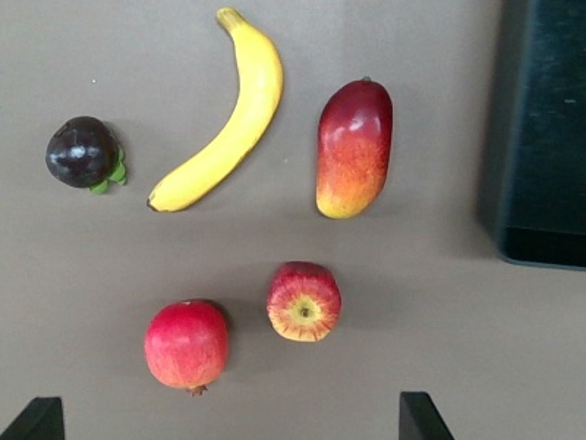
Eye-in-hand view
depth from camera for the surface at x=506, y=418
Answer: The depth is 58.7 centimetres.
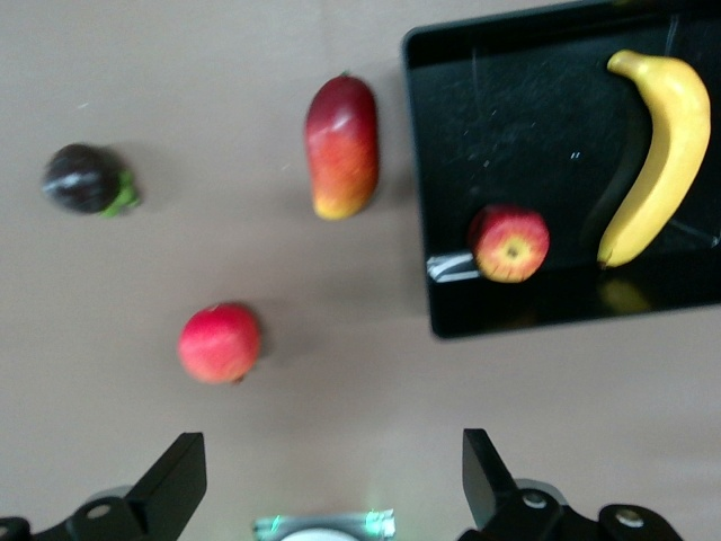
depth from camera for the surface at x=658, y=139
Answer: The depth is 38.7 centimetres.
